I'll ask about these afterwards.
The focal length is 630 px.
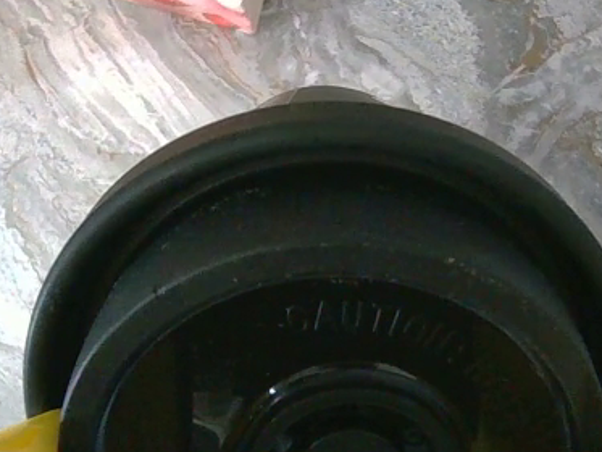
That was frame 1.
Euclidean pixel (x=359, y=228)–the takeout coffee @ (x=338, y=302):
0.01 m
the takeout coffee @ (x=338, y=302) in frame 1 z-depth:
0.07 m
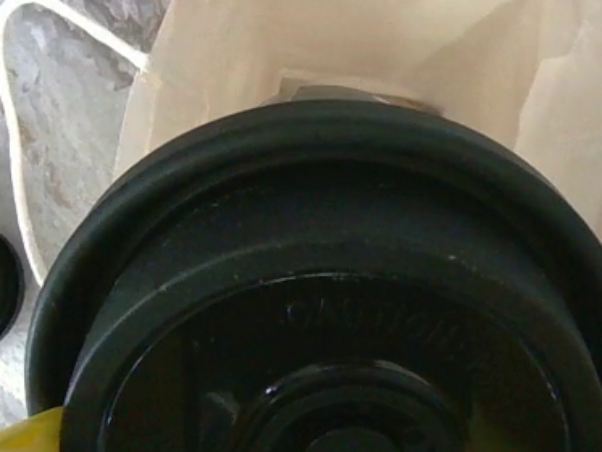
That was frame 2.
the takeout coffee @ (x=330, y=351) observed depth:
0.07 m
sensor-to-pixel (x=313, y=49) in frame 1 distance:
0.34 m
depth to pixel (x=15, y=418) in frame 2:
0.43 m
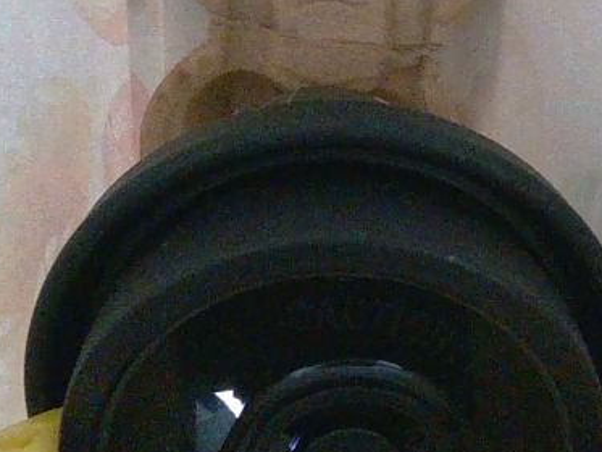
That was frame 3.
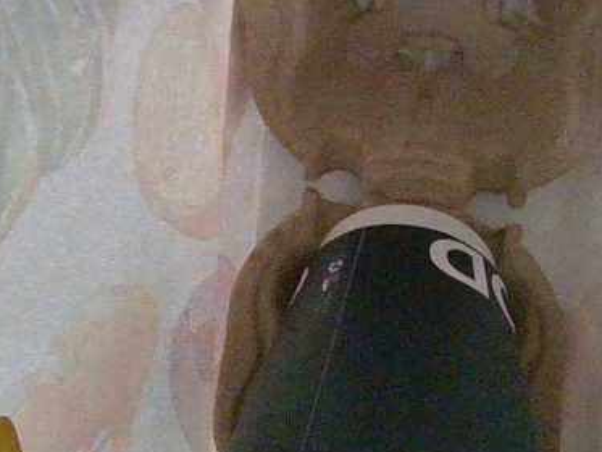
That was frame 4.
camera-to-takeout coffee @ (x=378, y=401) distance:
0.12 m
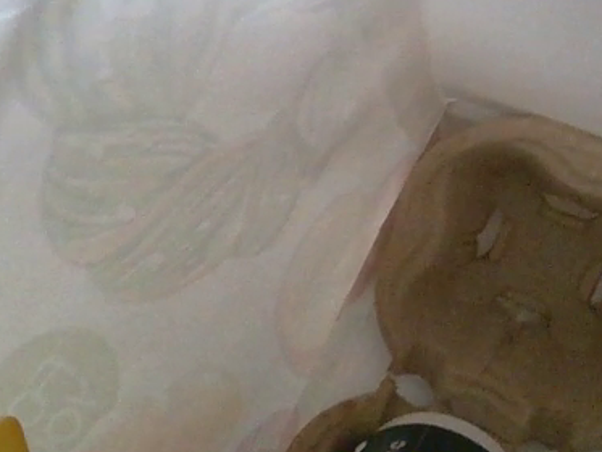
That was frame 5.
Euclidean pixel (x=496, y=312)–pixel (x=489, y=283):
0.01 m
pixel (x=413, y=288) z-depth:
0.24 m
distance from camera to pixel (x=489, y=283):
0.24 m
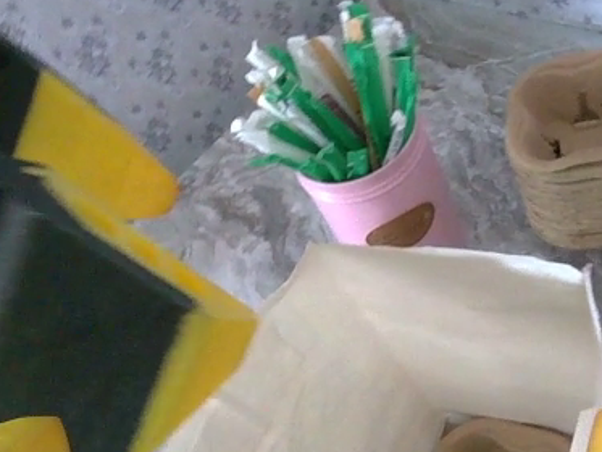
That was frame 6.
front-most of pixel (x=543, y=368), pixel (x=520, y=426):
pixel (x=543, y=368)
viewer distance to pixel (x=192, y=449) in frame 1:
0.08 m
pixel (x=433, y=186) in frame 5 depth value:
0.24 m
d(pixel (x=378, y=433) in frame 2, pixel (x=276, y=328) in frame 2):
0.02 m
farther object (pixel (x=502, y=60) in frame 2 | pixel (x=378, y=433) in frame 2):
pixel (x=502, y=60) in frame 2
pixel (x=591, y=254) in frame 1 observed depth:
0.08 m
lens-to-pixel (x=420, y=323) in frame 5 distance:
0.24 m
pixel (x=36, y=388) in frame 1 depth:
0.09 m
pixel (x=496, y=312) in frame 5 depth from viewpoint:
0.24 m
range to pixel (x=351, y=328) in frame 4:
0.14 m
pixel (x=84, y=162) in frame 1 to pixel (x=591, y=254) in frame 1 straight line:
0.30 m
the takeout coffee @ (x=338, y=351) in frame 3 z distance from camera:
0.07 m
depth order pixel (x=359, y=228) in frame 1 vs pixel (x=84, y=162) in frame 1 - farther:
pixel (x=84, y=162) in frame 1
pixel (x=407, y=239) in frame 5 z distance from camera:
0.24 m
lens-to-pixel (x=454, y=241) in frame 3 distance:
0.07 m
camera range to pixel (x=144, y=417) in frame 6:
0.12 m
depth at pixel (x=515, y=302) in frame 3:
0.07 m
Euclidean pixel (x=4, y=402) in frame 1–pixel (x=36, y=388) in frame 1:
0.28 m
